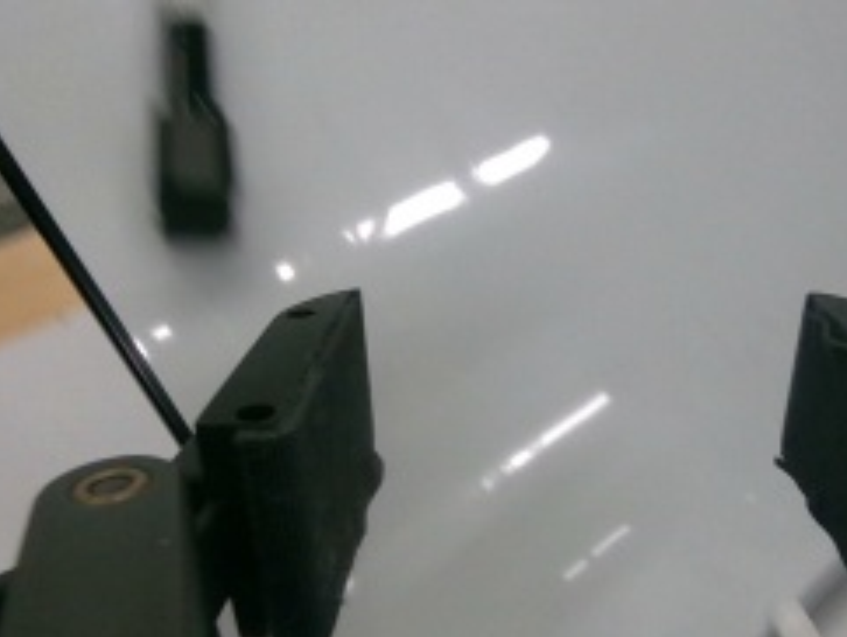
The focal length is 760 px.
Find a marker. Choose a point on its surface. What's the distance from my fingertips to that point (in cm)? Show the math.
Where the fingertips would meet: pixel (569, 387), depth ≈ 10.8 cm
Marker: pixel (190, 134), depth ≈ 15.5 cm
Ahead = object depth − fingertip depth = 15.5 − 10.8 = 4.7 cm
Right of the fingertips ≈ -7.5 cm
Down from the fingertips ≈ -5.4 cm
Distance = √(ahead² + right² + down²) = √(4.7² + (-7.5)² + (-5.4)²) = 10.4 cm
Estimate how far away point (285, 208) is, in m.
0.170
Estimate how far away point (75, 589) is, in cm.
6.3
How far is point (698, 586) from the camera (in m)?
0.218
